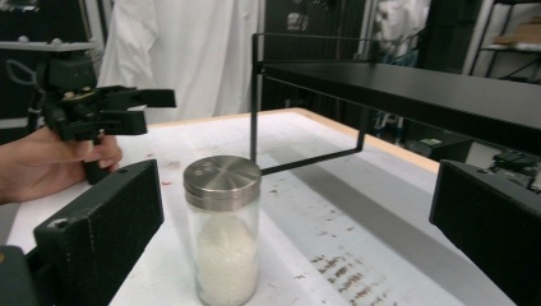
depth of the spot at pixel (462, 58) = 217 centimetres
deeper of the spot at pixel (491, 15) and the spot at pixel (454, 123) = the spot at pixel (491, 15)
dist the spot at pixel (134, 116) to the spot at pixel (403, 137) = 251 centimetres
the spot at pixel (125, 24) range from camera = 146 centimetres
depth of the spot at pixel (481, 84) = 26 centimetres
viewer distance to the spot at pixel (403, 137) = 241 centimetres
